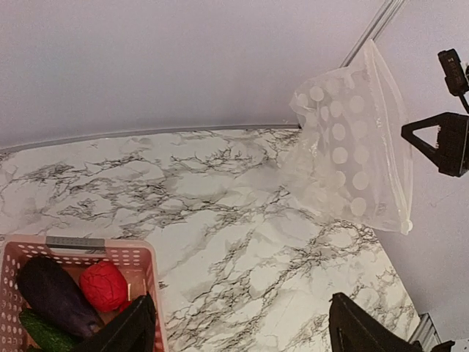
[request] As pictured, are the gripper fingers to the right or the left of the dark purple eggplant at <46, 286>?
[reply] right
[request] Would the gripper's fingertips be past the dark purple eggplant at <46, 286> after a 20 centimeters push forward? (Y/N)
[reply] Y
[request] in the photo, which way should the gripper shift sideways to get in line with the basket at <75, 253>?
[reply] left
